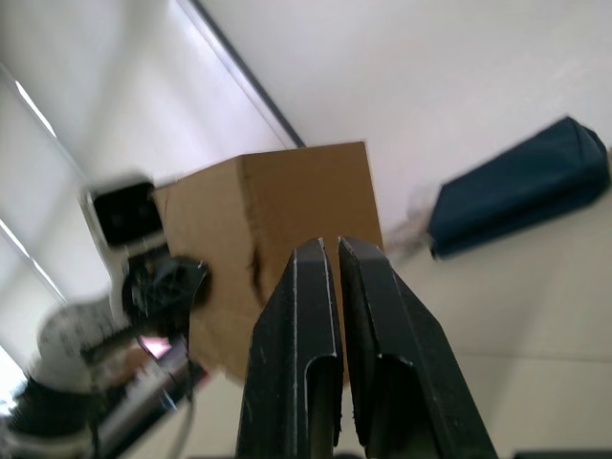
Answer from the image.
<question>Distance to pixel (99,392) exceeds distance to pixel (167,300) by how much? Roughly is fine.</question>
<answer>4 inches</answer>
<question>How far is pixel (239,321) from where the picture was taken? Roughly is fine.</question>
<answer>6 inches</answer>
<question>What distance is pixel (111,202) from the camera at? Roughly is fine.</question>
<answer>9 inches</answer>
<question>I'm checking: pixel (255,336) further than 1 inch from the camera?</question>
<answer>Yes</answer>
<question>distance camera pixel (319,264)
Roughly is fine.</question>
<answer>3 inches</answer>
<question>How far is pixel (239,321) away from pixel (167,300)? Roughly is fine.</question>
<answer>3 inches</answer>
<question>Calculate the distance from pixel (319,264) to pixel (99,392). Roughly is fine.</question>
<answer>13 inches</answer>
